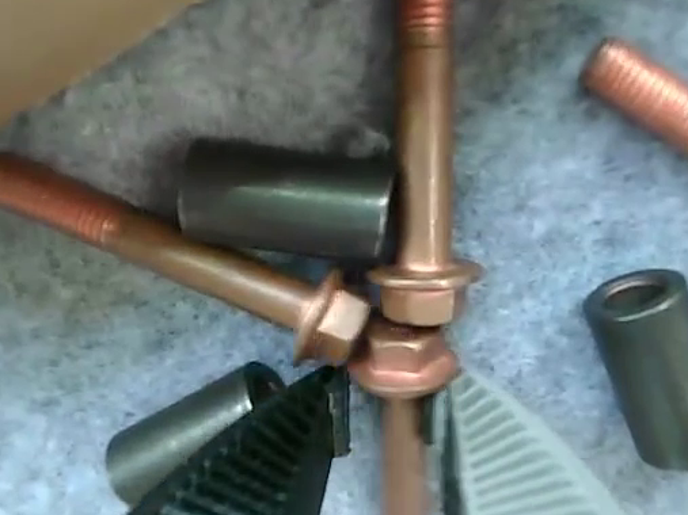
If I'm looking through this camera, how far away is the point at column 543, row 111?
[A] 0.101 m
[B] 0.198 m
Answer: A
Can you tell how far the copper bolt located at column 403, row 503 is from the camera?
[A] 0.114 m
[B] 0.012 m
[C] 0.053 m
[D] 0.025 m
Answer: A
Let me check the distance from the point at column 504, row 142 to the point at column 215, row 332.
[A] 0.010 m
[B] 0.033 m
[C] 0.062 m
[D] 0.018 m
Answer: C
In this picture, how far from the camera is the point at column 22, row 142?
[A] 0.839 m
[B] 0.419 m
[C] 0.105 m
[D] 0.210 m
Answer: C
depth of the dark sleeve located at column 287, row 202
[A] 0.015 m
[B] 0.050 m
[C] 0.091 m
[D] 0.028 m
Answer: C
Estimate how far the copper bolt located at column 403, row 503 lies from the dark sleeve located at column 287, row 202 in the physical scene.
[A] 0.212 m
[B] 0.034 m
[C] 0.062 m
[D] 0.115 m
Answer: C
